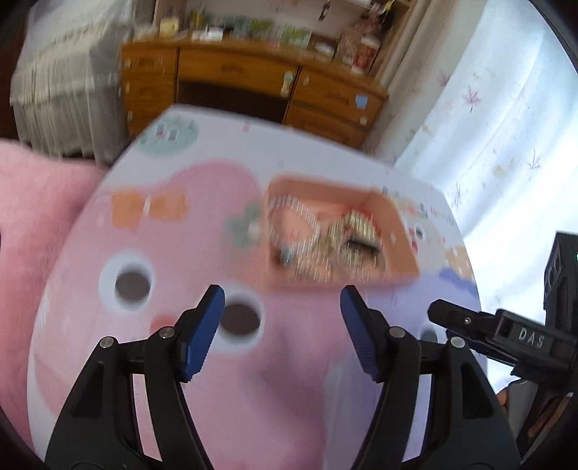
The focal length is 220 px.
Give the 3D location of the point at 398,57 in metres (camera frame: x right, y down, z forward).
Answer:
(0.474, -0.697, 0.624)

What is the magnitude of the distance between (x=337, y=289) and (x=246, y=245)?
0.353 feet

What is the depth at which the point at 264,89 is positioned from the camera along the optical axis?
73.0cm

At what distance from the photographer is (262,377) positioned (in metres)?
0.165

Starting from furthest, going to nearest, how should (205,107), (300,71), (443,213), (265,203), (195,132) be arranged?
1. (205,107)
2. (300,71)
3. (443,213)
4. (195,132)
5. (265,203)

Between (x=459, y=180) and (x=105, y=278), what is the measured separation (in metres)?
0.679

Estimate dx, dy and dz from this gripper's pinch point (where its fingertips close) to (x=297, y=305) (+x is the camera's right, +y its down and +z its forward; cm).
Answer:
(1.5, 4.5, 8.5)

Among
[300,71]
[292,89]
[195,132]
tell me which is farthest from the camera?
[292,89]

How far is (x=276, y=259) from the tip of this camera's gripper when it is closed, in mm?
107

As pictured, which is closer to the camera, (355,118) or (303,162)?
(303,162)

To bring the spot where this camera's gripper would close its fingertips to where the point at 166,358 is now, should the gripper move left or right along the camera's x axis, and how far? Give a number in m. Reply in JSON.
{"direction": "left", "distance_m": 0.040}

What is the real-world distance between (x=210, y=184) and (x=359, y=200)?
0.674 feet

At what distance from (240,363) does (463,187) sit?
1.822 ft

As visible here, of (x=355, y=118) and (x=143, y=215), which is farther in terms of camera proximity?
(x=355, y=118)

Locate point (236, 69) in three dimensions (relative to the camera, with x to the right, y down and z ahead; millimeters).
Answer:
(-176, -593, 670)

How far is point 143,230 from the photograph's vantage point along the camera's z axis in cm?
21.5

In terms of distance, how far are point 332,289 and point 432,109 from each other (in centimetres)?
52.7

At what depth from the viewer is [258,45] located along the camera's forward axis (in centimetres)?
66.0

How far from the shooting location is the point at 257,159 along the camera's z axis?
0.330m

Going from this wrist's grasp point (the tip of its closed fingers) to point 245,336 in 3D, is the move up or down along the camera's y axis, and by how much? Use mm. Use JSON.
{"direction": "down", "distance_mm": 66}

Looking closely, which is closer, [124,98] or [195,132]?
[195,132]

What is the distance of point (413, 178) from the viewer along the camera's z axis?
44.7 cm

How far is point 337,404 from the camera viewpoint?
0.161 meters

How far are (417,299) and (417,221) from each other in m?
0.158

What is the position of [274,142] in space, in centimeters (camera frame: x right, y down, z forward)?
(-1.6, -14.6, 36.8)

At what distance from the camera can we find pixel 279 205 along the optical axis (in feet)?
0.919

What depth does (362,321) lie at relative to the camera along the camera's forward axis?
3.27 inches
